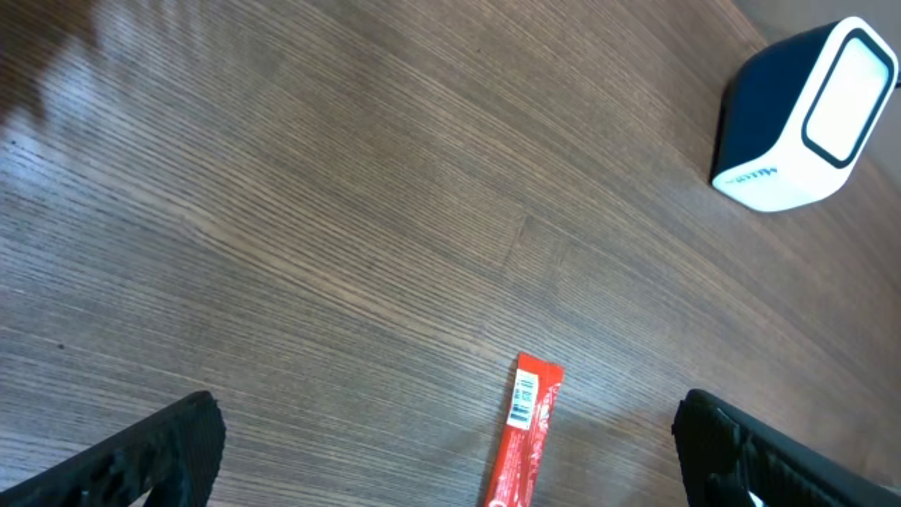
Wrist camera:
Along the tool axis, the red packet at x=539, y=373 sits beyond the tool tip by 15 centimeters.
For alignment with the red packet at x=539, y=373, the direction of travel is right.
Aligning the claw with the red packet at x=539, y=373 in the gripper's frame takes 6 centimeters to the right and 12 centimeters down.
